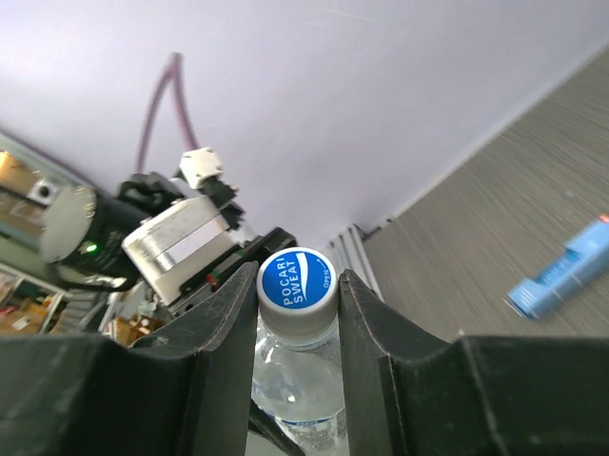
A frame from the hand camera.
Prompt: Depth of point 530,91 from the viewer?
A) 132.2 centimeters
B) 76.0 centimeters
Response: B) 76.0 centimeters

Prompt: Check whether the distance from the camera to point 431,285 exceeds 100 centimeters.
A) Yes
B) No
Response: B) No

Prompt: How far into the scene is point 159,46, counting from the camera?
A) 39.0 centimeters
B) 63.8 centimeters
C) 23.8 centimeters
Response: B) 63.8 centimeters

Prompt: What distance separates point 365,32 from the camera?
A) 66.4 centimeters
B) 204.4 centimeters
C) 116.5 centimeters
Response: A) 66.4 centimeters

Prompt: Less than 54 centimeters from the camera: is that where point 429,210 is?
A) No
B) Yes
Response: A) No

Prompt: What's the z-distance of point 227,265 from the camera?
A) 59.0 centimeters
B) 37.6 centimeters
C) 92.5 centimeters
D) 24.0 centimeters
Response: D) 24.0 centimeters

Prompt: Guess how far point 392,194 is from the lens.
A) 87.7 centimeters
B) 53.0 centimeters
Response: A) 87.7 centimeters

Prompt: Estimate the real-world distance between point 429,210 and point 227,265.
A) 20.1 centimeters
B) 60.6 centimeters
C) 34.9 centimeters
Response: B) 60.6 centimeters

